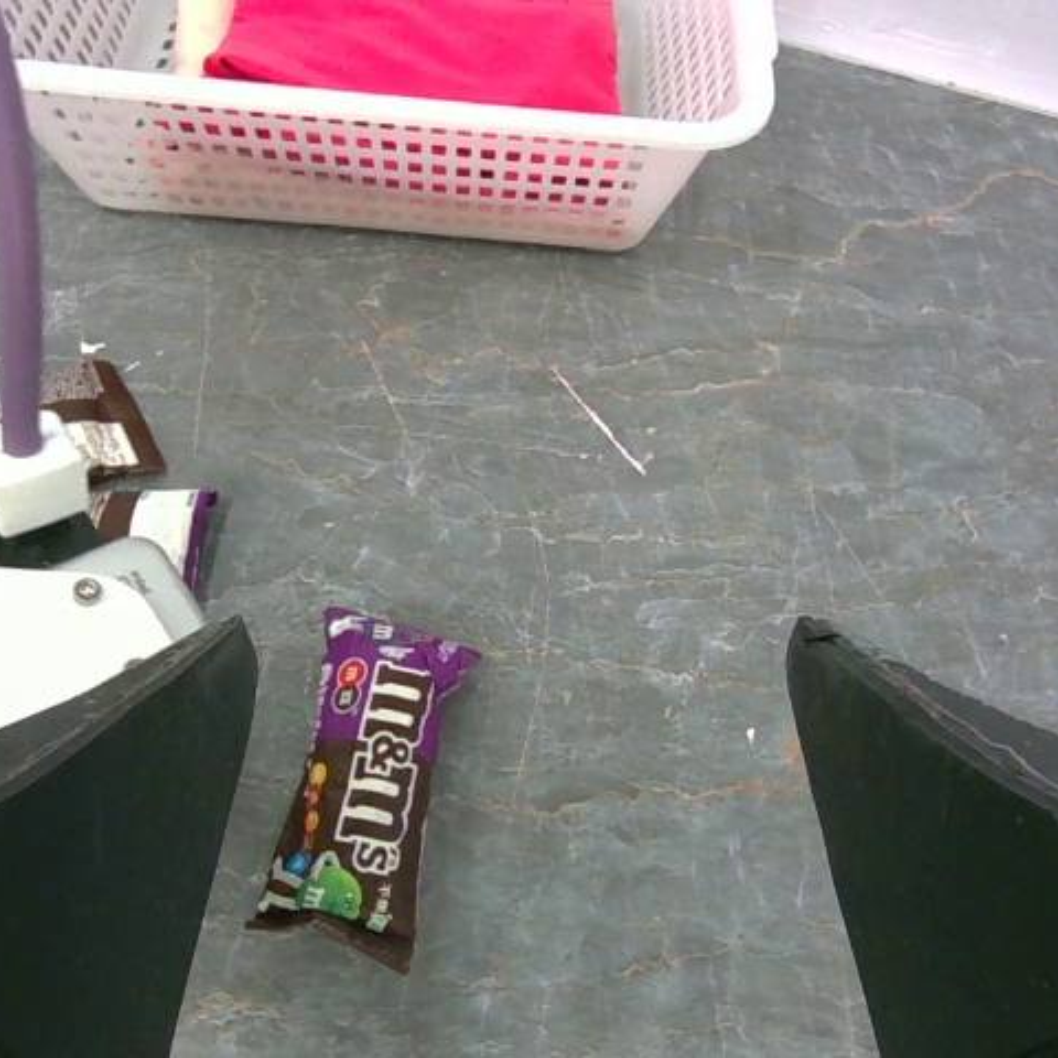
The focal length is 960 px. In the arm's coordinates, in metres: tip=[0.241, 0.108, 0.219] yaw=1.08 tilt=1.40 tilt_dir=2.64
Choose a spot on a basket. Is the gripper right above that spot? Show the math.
Basket: at (173, 144)
Going straight down, the gripper lands at: (472, 874)
Gap right in the image ≈ -0.137 m
Gap up in the image ≈ 0.283 m
Image right, in the arm's axes = (cos(yaw), sin(yaw)) = (cos(1.08), sin(1.08)) = (0.471, 0.882)
Image up, in the arm's axes = (-sin(yaw), cos(yaw)) = (-0.882, 0.471)
Move = gap right * image right + gap up * image up = -0.137 * (0.471, 0.882) + 0.283 * (-0.882, 0.471) = (-0.314, 0.012) m
Goal = tip + move = (0.241, 0.108) + (-0.314, 0.012) = (-0.073, 0.120) m
Distance to move = sqrt((-0.314)^2 + 0.012^2) = 0.314 m
Lined up (within 0.02 m)? 0.314 >= 0.02, so no
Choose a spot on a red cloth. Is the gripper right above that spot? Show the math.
Red cloth: at (516, 54)
Going straight down, the gripper lands at: (472, 874)
Gap right in the image ≈ 0.009 m
Gap up in the image ≈ 0.376 m
Image right, in the arm's axes = (cos(yaw), sin(yaw)) = (cos(1.08), sin(1.08)) = (0.471, 0.882)
Image up, in the arm's axes = (-sin(yaw), cos(yaw)) = (-0.882, 0.471)
Move = gap right * image right + gap up * image up = 0.009 * (0.471, 0.882) + 0.376 * (-0.882, 0.471) = (-0.327, 0.185) m
Goal = tip + move = (0.241, 0.108) + (-0.327, 0.185) = (-0.086, 0.293) m
Distance to move = sqrt((-0.327)^2 + 0.185^2) = 0.376 m
Lined up (within 0.02 m)? 0.376 >= 0.02, so no
